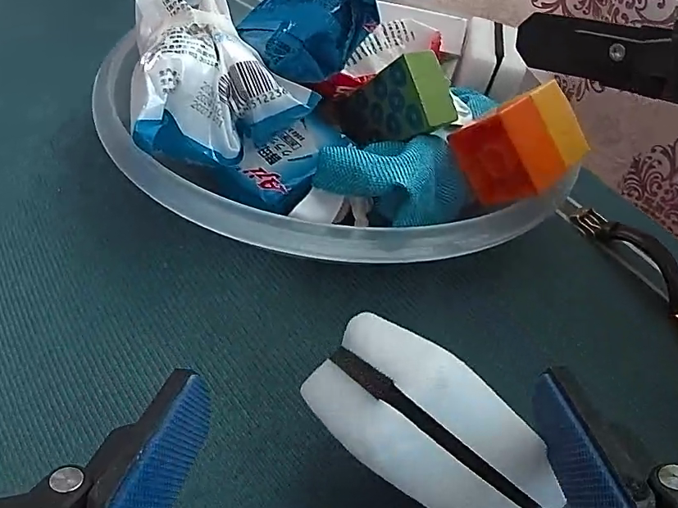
camera to the blue packet at pixel x=304, y=30 distance pls
1. 250mm
2. 163mm
3. 107mm
2. 163mm
Does a 80mm opening suffice to grasp the orange block at pixel x=514, y=152 across its width?
1. Yes
2. No
1. Yes
Distance between the blue packet at pixel x=304, y=30 and the orange block at pixel x=514, y=152 please
1. 175mm
2. 771mm
3. 367mm
4. 83mm
4. 83mm
